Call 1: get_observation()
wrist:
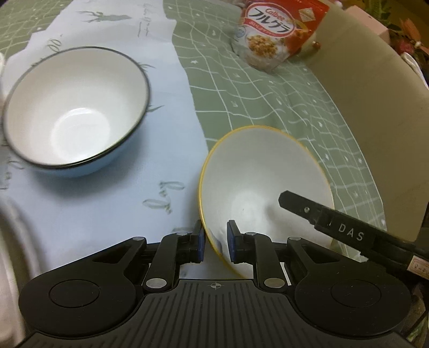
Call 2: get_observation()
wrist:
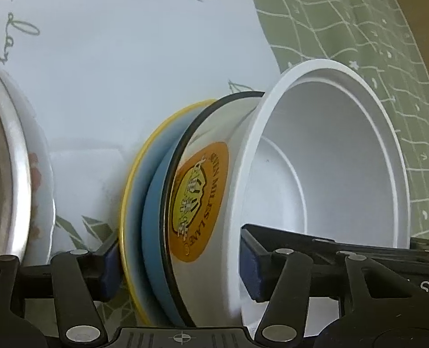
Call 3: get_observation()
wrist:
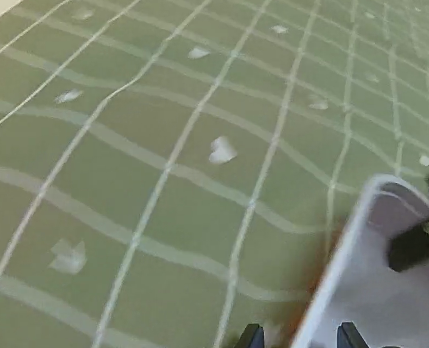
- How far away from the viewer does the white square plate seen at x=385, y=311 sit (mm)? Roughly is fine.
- ~186 millimeters.
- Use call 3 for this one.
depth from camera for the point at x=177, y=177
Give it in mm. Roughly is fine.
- ~217 millimeters.
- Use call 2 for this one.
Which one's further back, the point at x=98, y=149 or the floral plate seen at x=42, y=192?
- The point at x=98, y=149.
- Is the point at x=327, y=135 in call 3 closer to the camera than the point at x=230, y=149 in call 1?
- No.
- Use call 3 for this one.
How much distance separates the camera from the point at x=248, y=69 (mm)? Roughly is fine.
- ~309 millimeters.
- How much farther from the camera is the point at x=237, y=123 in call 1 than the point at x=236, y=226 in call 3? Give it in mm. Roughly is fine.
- 81 millimeters.
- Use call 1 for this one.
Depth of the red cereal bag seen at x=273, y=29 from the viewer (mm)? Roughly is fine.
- ~380 millimeters.
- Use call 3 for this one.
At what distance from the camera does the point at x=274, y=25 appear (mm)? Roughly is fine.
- ~376 millimeters.
